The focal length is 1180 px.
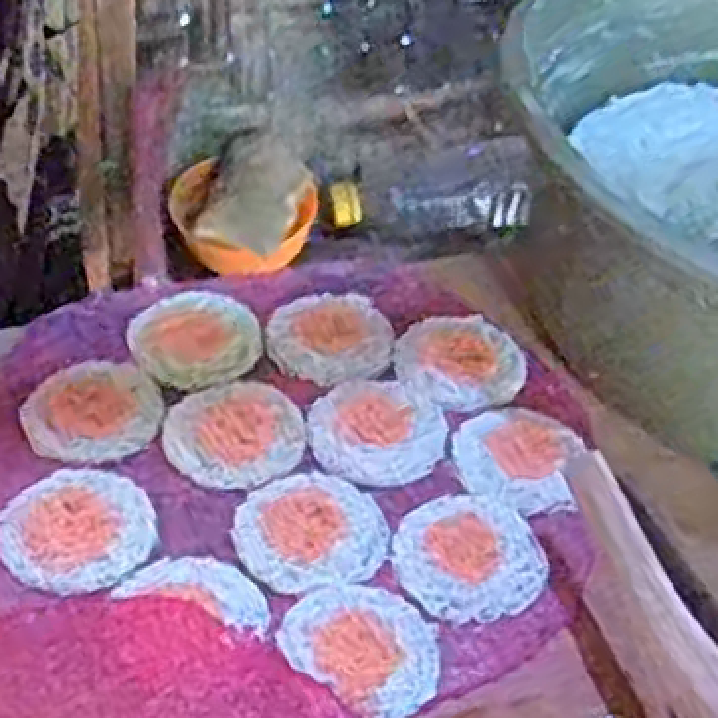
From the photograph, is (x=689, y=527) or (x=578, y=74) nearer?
(x=689, y=527)

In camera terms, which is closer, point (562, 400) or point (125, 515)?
point (125, 515)

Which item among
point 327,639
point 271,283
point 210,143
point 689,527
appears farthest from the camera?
point 210,143

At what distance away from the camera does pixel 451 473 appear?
26.76 inches

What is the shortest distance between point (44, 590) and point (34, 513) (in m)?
0.044

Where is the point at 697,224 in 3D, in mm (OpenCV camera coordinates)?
(219, -87, 768)

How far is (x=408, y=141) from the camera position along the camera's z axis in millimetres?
970

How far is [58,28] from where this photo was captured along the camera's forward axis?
65.8 centimetres

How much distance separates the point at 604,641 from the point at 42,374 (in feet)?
1.197

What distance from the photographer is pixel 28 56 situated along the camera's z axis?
664 mm

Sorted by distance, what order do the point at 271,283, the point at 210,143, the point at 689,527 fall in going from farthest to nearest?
the point at 210,143, the point at 271,283, the point at 689,527

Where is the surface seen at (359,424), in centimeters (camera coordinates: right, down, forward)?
(0.0, 3.8, 69.3)

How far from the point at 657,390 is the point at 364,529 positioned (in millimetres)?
201

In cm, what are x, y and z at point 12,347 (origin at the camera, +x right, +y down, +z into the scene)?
(-21.6, -0.7, 73.2)

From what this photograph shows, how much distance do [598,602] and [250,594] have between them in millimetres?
184

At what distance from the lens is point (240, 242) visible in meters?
0.853

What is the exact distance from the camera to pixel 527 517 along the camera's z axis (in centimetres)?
66.5

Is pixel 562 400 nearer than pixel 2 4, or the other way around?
pixel 2 4

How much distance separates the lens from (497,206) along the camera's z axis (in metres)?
0.968

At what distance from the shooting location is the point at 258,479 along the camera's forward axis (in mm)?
665

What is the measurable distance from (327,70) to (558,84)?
206mm

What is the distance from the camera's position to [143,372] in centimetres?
71.7

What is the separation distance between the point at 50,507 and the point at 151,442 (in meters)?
0.077
